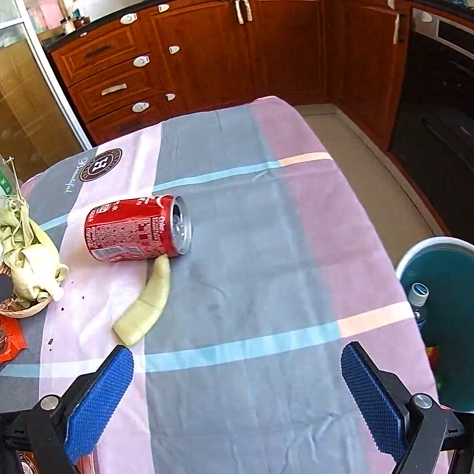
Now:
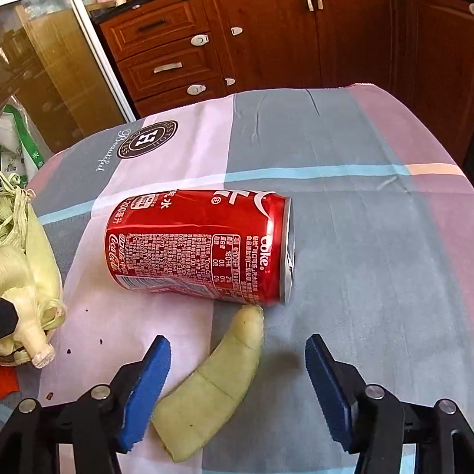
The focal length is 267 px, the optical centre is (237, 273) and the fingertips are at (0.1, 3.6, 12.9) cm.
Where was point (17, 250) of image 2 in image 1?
[33, 241]
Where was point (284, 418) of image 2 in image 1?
[187, 319]
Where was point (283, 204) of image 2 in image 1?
[170, 200]
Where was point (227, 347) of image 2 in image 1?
[153, 281]
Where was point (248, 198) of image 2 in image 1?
[154, 199]
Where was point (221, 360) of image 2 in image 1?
[150, 289]
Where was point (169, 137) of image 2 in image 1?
[116, 162]
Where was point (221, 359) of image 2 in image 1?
[150, 288]
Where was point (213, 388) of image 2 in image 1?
[147, 305]
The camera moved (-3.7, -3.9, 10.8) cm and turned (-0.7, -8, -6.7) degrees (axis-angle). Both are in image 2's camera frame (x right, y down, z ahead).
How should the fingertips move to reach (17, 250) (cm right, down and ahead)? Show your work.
In image 1: (33, 241)
Lens distortion: too large to triangulate
Estimated depth: about 10.9 cm
Right of the camera: about -12.1 cm
Down from the camera: about -1.3 cm
Offset = (right, down, depth) - fingertips = (-12.1, -1.3, 10.9) - (0.1, 3.6, 12.9) = (-12.2, -4.9, -2.0) cm
Is that point where the fingertips would close? no
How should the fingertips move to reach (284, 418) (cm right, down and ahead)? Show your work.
In image 1: (187, 319)
Lens distortion: too large to triangulate
Estimated depth: about 11.3 cm
Right of the camera: about 2.2 cm
Down from the camera: about 6.9 cm
Offset = (right, down, depth) - fingertips = (2.2, 6.9, 11.3) - (0.1, 3.6, 12.9) = (2.1, 3.3, -1.6) cm
Is that point where the fingertips would close? no
